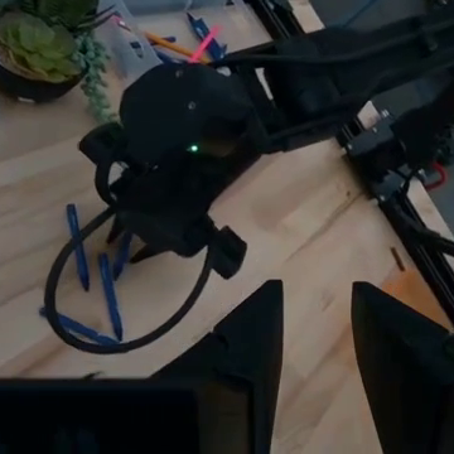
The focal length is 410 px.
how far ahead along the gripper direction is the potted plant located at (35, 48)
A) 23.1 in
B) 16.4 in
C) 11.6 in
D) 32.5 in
C
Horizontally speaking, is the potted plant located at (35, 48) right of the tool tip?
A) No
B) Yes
A
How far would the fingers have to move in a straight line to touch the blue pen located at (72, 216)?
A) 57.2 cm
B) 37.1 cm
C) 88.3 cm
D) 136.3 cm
B
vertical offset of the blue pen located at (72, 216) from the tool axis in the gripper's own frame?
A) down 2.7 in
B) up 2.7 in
A
